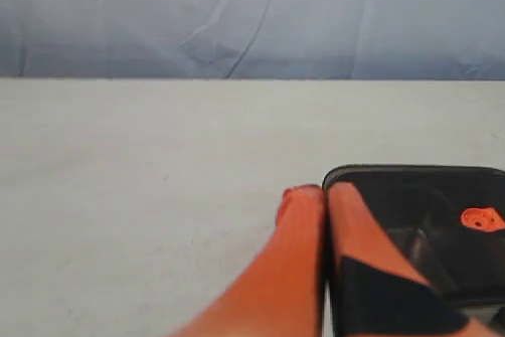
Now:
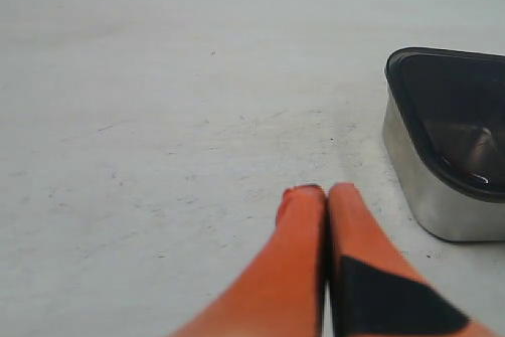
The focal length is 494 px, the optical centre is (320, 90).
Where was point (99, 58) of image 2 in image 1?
[55, 199]
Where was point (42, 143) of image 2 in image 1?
out of view
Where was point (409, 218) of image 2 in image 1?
hidden
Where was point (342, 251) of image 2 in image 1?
on the gripper
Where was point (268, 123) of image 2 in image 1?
[217, 249]
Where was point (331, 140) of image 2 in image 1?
hidden
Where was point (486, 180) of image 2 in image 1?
hidden
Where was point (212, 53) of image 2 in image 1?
[164, 181]
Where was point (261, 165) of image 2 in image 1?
[210, 295]
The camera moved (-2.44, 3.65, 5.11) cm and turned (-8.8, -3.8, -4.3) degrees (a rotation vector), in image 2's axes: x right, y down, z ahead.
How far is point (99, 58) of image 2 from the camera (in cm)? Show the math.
Same point in image 1: (55, 199)
Lens distortion: small
With the camera's turn undone = (55, 199) rotated by (8.8, 3.8, 4.3) degrees = (96, 101)
Parallax in y = 101 - 58 = 43 px
Pixels from centre = 101 - 90 = 11 px
Depth = (focal length * move down - pixels from centre * move ahead) / parallax = (494 * 3.65 - 11 * 5.11) / 43 = (1803.1 - 56.21) / 43 = 1746.89 / 43 = 40.6 cm
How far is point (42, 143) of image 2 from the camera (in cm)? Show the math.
Same point in image 1: out of view, so can't triangulate
Estimated depth: about 33.1 cm
